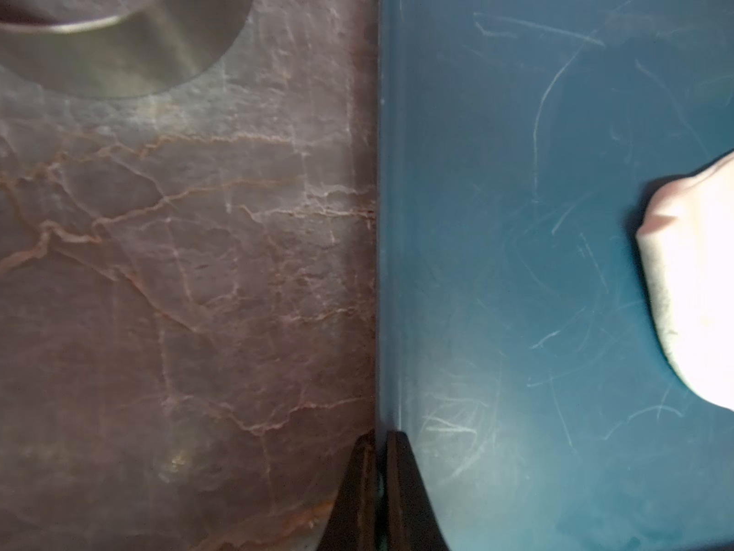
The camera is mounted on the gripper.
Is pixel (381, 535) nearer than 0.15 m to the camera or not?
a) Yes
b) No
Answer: a
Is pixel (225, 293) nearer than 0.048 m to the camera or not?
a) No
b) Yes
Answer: a
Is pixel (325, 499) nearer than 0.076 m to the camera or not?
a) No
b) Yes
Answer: a
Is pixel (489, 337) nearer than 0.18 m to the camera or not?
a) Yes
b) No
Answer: a
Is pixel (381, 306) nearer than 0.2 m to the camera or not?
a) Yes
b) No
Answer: a
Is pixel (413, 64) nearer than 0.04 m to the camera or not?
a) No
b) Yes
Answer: a
